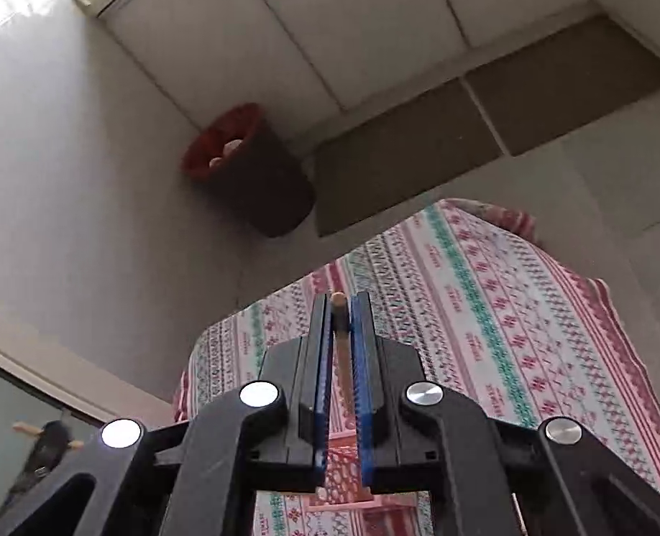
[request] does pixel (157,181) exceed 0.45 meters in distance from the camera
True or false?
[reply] True.
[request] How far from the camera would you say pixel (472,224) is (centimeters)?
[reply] ~56.7 centimeters.
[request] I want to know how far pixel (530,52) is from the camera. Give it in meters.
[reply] ~1.055 meters.
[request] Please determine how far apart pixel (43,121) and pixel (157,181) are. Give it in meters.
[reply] ~0.340 meters.
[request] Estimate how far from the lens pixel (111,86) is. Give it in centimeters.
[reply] ~93.3 centimeters.
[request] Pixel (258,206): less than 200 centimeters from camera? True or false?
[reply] True.
